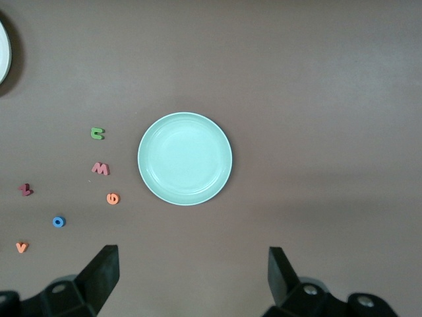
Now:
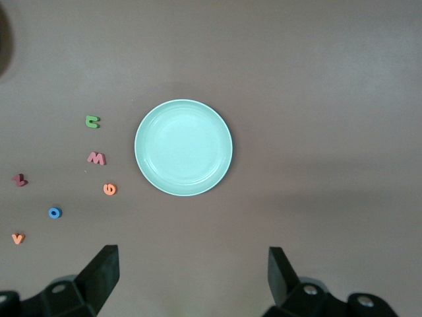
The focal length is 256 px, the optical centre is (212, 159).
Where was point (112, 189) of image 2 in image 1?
[115, 199]
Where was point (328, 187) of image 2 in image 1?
[325, 196]
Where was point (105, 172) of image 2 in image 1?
[109, 182]
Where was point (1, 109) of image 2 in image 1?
[10, 121]
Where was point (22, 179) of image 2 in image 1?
[27, 189]
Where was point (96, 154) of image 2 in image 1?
[100, 164]
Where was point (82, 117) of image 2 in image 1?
[88, 129]
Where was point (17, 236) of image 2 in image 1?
[21, 245]
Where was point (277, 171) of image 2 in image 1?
[276, 181]
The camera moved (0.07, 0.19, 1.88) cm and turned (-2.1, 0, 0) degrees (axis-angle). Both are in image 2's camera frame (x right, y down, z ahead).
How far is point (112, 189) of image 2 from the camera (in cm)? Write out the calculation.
Same point in image 1: (115, 199)
Lens distortion: small
Corrected for the turn = (115, 199) rotated by (2.1, 0, 0) degrees = (115, 189)
Disparity in x = 115 − 112 = 3 px, too small to triangulate
Estimated depth ≈ 56.1 cm
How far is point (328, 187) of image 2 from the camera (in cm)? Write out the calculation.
Same point in image 1: (325, 196)
Lens distortion: small
Corrected for the turn = (325, 196) rotated by (2.1, 0, 0) degrees = (324, 186)
Disparity in x = 324 − 328 = -4 px, too small to triangulate
Estimated depth ≈ 55.0 cm
